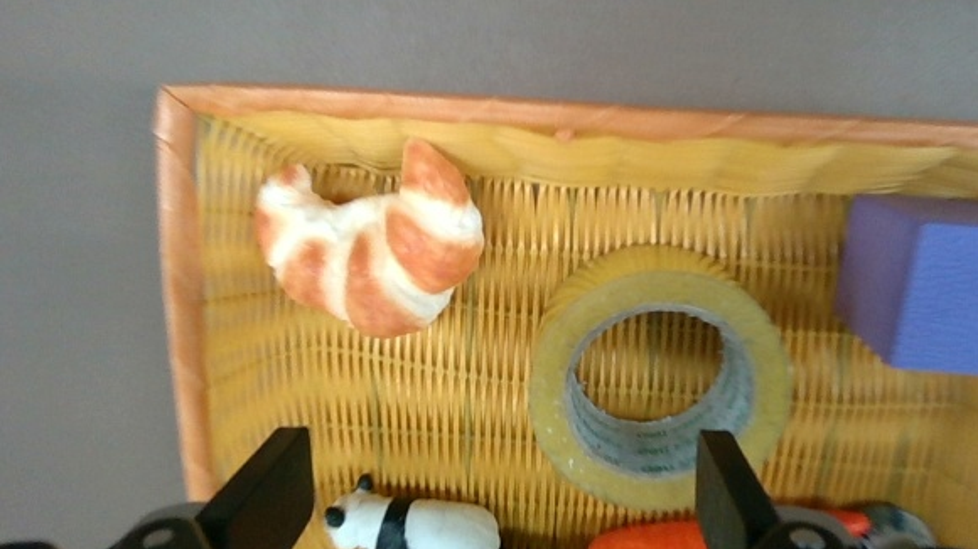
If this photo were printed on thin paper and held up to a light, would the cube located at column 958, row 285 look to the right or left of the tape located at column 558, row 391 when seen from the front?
Right
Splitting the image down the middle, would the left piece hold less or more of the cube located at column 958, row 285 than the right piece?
Less
